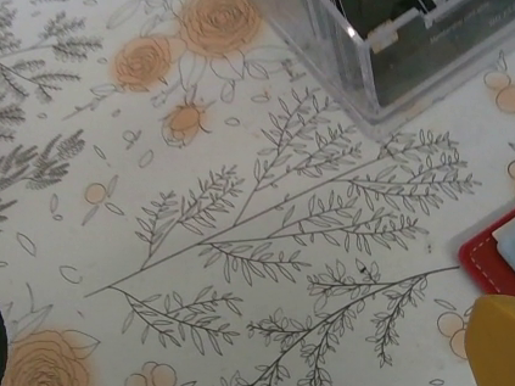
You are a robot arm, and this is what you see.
Someone facing the camera is told to glance toward the card holder near <491, 244>. With 12 o'clock straight ahead, should they glance nearer 3 o'clock or 9 o'clock? Answer: 9 o'clock
Suppose two copies of the card holder near <491, 244> slid sideways at the same speed in opposite directions. Which way, right or left, is the one that exits the photo first going? Answer: right
